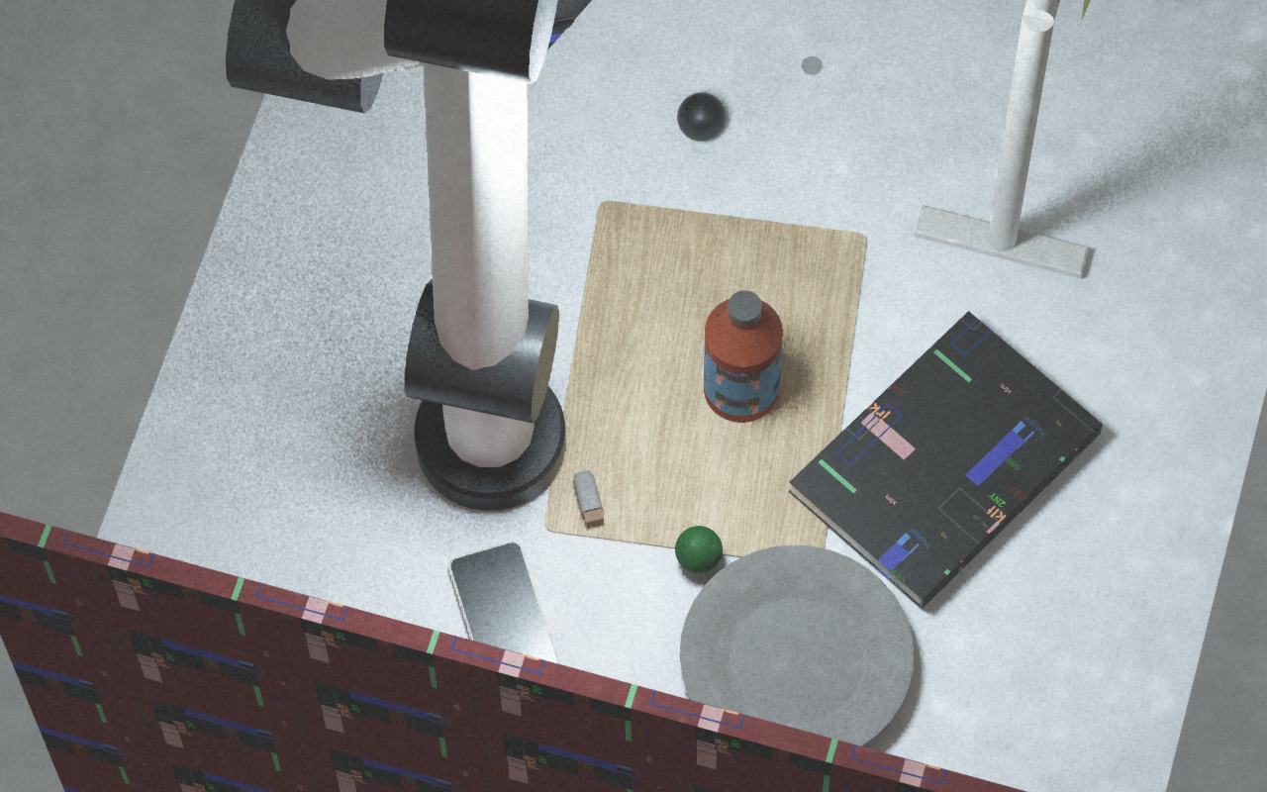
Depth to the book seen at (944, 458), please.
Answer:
Approximately 3.60m.
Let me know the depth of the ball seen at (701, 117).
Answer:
3.73m, roughly.
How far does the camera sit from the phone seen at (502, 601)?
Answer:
Depth: 3.56m.
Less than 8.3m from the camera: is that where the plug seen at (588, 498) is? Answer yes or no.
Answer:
Yes
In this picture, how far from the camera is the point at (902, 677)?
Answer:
3.51m from the camera.
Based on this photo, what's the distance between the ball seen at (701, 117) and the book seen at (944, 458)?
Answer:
approx 0.41m
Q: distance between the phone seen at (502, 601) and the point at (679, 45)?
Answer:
I get 0.60m.
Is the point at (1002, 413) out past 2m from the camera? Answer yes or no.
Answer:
Yes
